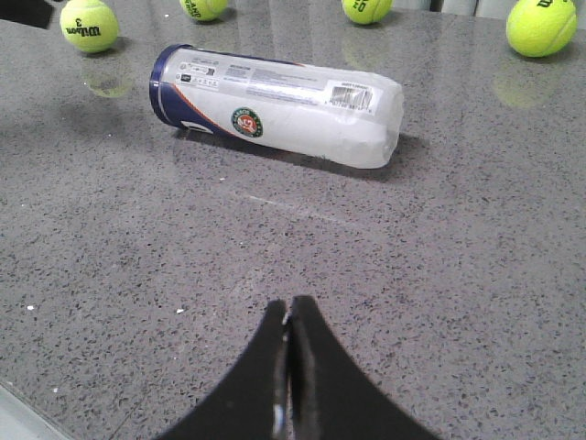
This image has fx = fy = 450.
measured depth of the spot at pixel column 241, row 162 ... 39.7 centimeters
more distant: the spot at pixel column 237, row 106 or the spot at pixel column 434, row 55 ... the spot at pixel column 434, row 55
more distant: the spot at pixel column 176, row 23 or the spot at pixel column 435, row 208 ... the spot at pixel column 176, row 23
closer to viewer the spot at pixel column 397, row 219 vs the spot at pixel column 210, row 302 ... the spot at pixel column 210, row 302
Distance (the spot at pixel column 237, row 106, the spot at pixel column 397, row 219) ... 15.9 centimeters
